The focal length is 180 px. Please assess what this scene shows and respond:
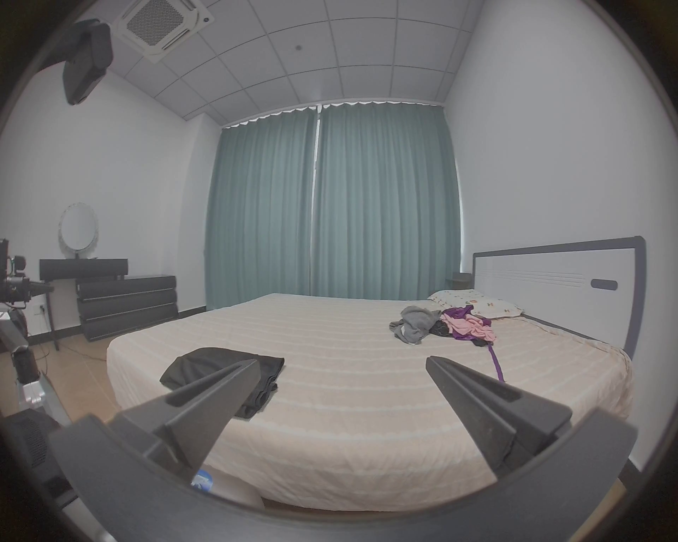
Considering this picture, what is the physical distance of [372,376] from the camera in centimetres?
46.7

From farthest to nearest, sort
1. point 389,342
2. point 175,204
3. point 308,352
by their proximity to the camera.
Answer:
point 175,204 → point 389,342 → point 308,352

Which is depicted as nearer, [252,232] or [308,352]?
[308,352]

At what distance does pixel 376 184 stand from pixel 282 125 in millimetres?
1583

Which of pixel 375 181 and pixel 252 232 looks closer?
pixel 375 181

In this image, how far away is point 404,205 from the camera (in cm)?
186.1

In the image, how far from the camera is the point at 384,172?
187.9cm

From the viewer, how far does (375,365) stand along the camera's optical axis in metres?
0.523

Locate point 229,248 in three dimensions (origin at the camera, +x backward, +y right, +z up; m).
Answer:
(-2.228, -1.467, 0.308)

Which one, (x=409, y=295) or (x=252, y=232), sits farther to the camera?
(x=252, y=232)

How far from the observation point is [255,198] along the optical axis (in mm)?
2140

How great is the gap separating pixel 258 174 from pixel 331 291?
71.14 inches

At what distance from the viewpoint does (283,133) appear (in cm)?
204.8

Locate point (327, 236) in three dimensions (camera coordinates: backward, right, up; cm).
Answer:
(-200.1, -12.5, 39.0)

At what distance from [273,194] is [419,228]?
1763mm

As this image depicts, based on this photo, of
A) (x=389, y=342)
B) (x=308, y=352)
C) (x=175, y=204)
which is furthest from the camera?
(x=175, y=204)

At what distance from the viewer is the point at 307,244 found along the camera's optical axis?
2.035 metres

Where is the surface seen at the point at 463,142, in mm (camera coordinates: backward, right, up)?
(-1473, 1345, 1397)

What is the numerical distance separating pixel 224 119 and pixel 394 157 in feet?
8.704

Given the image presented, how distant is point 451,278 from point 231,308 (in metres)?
2.111

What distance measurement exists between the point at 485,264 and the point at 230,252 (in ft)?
9.409

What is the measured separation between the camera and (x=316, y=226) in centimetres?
201.4

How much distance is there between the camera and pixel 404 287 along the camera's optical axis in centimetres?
190.4
